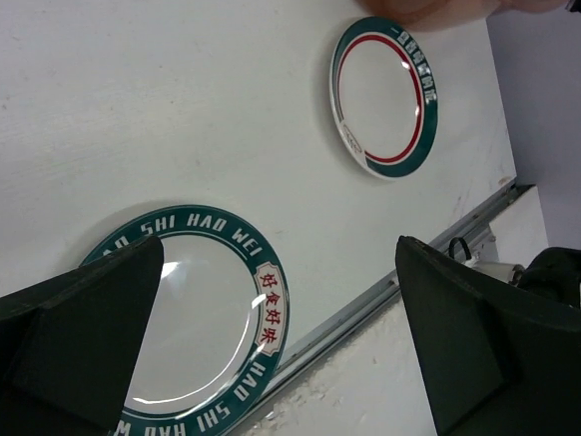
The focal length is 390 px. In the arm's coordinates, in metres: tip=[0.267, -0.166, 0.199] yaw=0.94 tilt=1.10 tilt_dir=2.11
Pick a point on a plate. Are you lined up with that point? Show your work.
Plate: at (384, 103)
Spot straight below the gripper: (136, 238)
Gap right in the image ≈ 0.297 m
Gap up in the image ≈ 0.165 m
Image right, in the arm's axes = (cos(yaw), sin(yaw)) = (cos(0.94), sin(0.94)) = (0.590, 0.808)
Image up, in the arm's axes = (-sin(yaw), cos(yaw)) = (-0.808, 0.590)
Move = gap right × image right + gap up × image up = 0.297 × (0.590, 0.808) + 0.165 × (-0.808, 0.590) = (0.042, 0.337) m
Goal = tip + move = (0.267, -0.166) + (0.042, 0.337) = (0.309, 0.171) m
Distance to move = √(0.042² + 0.337²) = 0.340 m
Lined up (within 0.02 m)? 0.340 ≥ 0.02, so no
